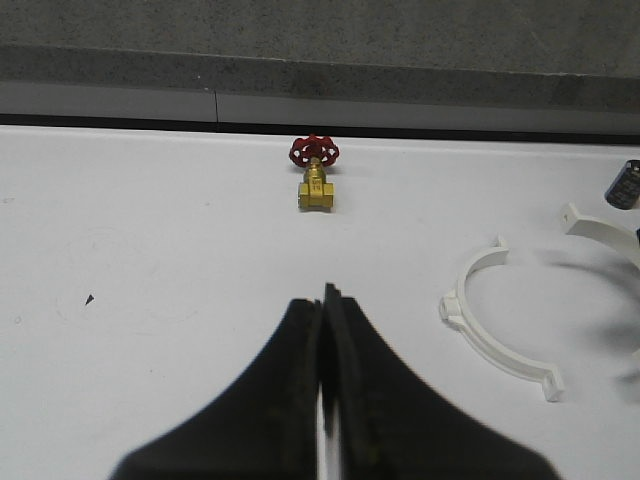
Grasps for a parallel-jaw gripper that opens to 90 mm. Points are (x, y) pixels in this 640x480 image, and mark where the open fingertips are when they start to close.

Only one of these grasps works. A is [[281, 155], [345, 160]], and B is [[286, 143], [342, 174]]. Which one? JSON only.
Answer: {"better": "A", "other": "blocked"}

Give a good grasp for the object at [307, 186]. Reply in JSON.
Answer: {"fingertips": [[291, 174], [338, 179]]}

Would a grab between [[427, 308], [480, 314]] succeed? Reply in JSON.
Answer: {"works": true}

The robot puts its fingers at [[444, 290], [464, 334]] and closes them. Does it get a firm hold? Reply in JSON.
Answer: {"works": false, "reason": "finger_hits_object"}

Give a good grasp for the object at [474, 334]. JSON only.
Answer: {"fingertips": [[428, 309], [475, 309]]}

